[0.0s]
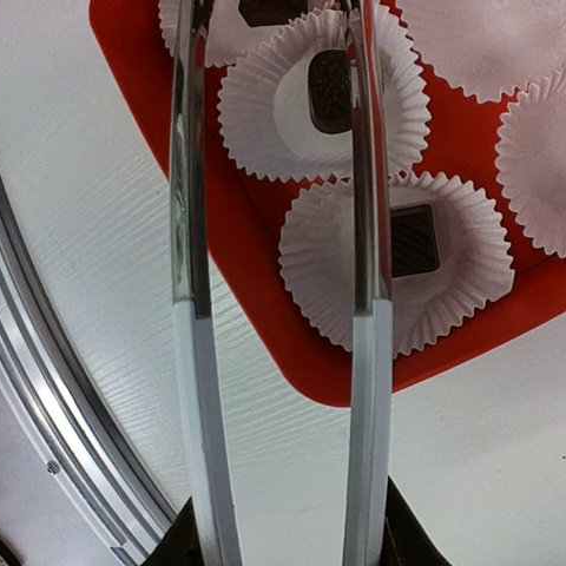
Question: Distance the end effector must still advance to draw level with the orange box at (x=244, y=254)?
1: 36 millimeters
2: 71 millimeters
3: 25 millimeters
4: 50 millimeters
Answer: 2

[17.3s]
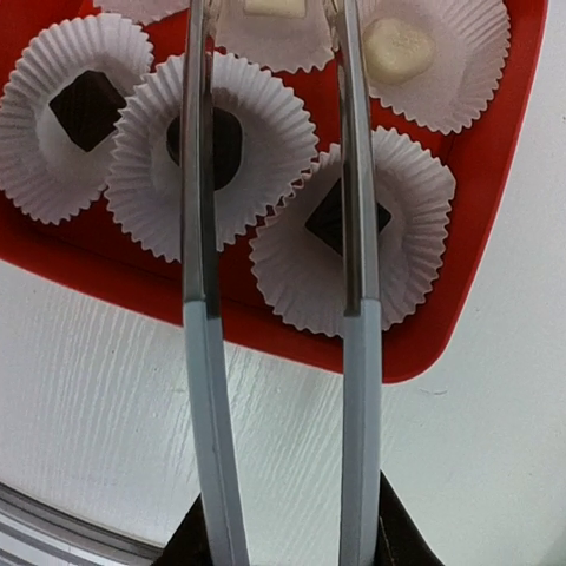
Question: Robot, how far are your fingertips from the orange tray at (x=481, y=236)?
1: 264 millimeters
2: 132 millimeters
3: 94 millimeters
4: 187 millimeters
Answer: 3

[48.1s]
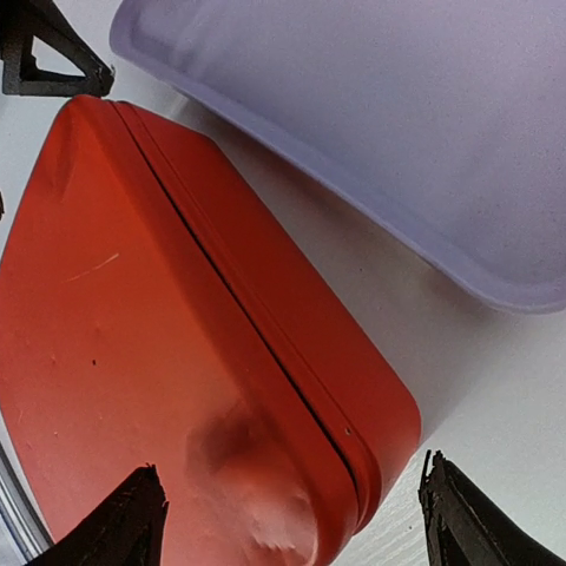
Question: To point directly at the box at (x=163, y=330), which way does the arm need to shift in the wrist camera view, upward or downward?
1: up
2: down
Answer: 1

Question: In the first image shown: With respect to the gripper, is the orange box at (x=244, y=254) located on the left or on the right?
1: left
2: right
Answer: 1

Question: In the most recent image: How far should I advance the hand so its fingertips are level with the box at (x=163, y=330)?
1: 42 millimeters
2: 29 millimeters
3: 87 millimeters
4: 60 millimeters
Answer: 2

